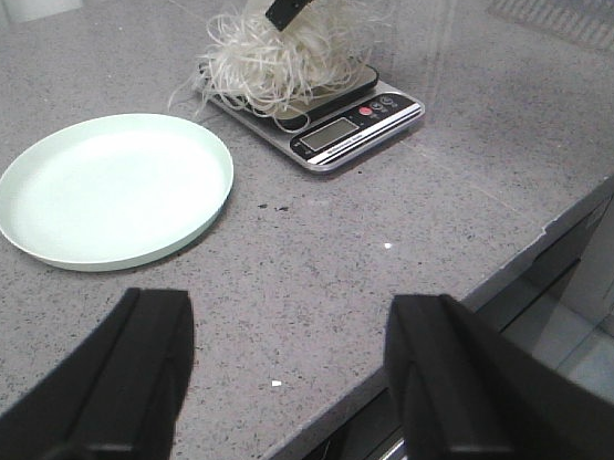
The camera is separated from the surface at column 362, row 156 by 0.489 metres.
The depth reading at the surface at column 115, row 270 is 0.385 metres.
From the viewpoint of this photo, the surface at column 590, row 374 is 1.341 metres away.
